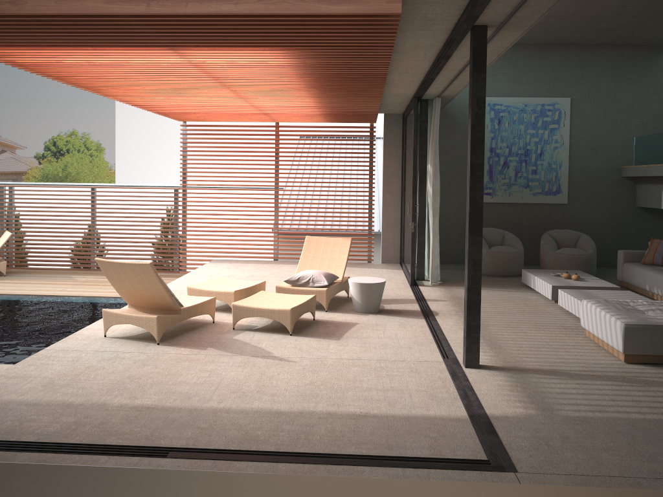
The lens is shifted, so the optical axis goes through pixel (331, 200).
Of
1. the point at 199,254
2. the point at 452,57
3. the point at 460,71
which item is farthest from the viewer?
the point at 199,254

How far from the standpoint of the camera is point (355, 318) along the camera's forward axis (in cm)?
681

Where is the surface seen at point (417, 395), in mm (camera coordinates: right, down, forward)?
(659, 1489, 4362)

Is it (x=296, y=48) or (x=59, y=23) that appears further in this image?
(x=296, y=48)

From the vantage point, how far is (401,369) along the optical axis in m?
4.98

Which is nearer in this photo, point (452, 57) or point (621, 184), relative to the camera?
point (452, 57)

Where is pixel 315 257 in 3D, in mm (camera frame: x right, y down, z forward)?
(-223, 807, 8043)

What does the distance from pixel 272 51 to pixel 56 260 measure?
8837 millimetres

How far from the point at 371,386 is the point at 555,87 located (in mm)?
8516

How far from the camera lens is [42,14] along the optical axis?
405cm

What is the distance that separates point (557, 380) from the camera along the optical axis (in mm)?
4681

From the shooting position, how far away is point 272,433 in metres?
3.68

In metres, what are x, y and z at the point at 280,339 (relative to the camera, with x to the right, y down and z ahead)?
(-0.53, 1.42, 5.85)

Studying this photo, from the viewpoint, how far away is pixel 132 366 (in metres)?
4.94

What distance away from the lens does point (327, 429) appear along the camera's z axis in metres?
3.75

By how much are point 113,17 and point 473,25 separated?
9.45 ft

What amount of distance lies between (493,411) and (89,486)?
3303 millimetres

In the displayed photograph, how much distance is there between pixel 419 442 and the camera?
357 centimetres

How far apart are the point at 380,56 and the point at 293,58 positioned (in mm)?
818

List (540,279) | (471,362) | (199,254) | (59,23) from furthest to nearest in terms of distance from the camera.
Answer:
(199,254)
(540,279)
(471,362)
(59,23)

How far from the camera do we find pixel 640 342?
5086 mm

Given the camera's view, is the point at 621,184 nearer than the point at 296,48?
No

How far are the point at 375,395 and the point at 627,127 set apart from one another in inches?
356
